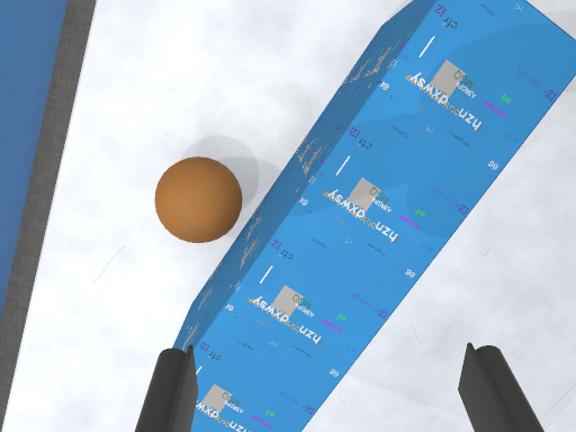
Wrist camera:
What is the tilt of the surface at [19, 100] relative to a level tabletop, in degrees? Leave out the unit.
90
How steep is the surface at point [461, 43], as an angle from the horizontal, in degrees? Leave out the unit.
0
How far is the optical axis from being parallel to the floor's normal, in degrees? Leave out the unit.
12
